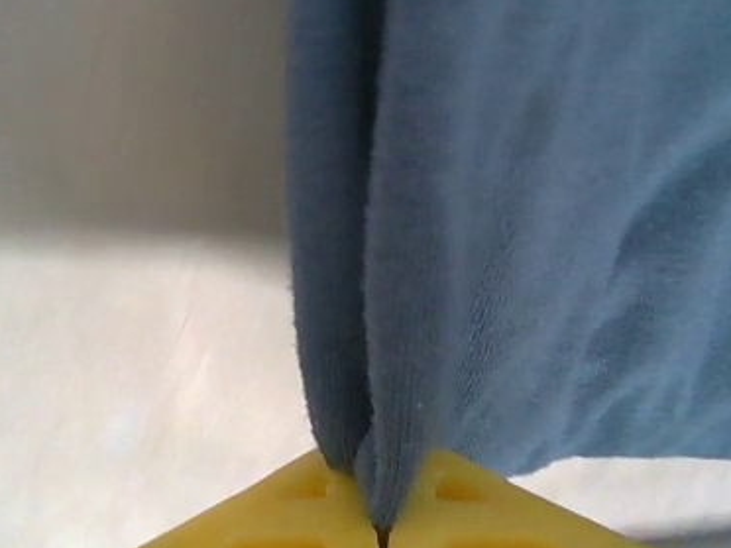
front-most of the spot at pixel (209,99), the spot at pixel (680,415): spot at pixel (209,99)
nearer item, the spot at pixel (224,26) vs the spot at pixel (85,499): spot at pixel (224,26)
camera depth of the spot at pixel (578,468) (meters): 0.198
the spot at pixel (657,452) camera range (meters): 0.197
measured depth of the spot at pixel (132,205) (meters): 0.107
